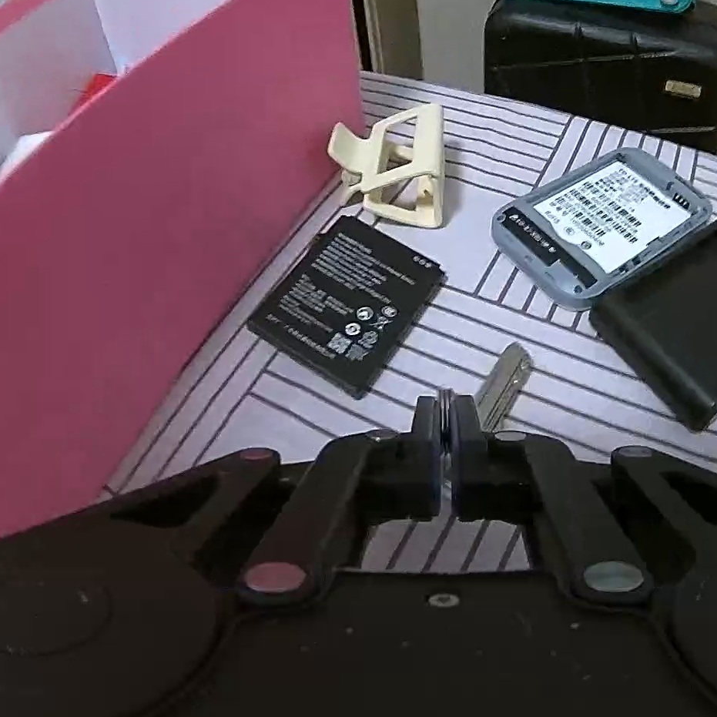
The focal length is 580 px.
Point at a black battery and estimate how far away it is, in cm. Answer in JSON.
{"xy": [345, 306], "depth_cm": 21.0}
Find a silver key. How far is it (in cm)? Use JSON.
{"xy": [506, 383], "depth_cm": 19.9}
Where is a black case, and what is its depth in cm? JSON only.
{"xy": [708, 315], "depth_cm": 20.2}
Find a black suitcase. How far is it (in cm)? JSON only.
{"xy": [612, 73], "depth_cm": 70.4}
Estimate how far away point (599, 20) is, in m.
0.684
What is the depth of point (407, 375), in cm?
20.5
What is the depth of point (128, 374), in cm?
17.7
